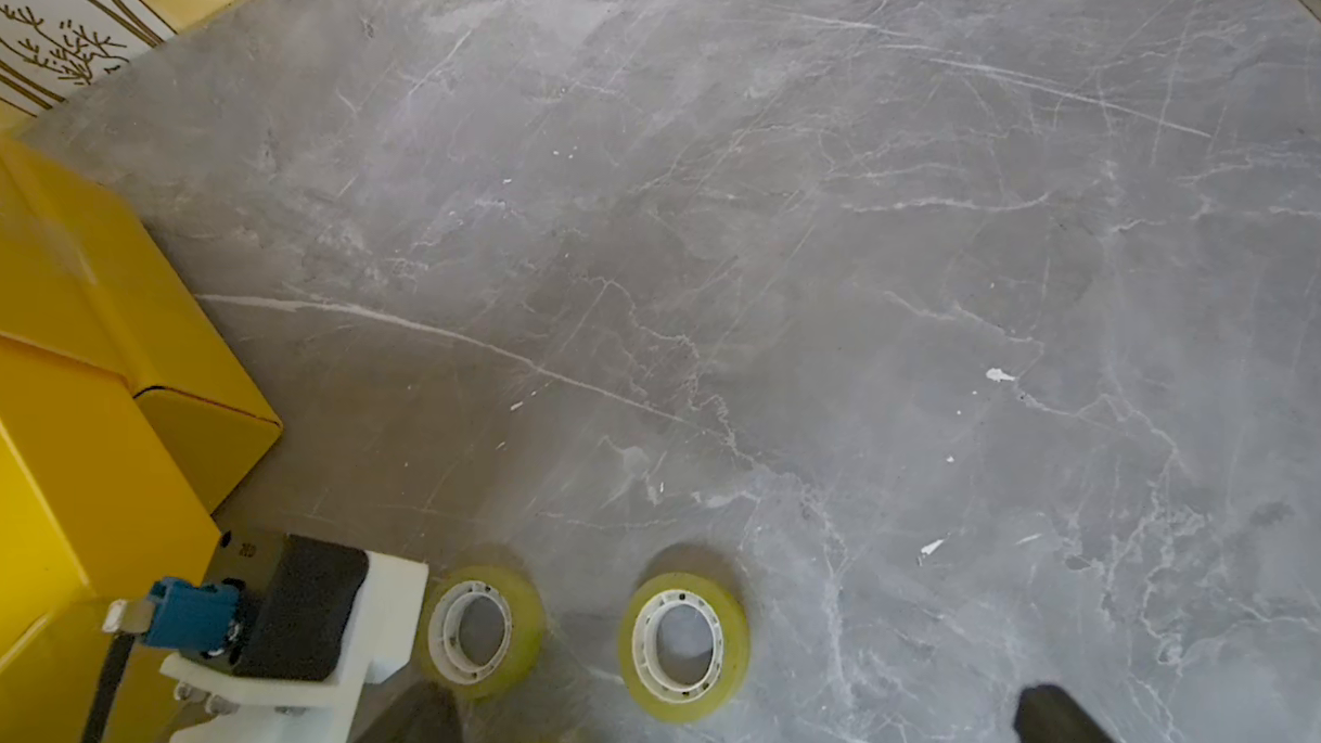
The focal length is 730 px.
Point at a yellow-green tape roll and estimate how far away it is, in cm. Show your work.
Pixel: (672, 696)
Opposite edges: (620, 648), (749, 648)
Span in the image = 749 - 620 = 129 px
Real span ~ 4.8 cm
Depth = focal length * real span / span in the image = 730 * 4.8 / 129 = 27.2 cm
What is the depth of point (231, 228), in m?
0.41
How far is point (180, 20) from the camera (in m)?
0.51
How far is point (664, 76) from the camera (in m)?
0.38
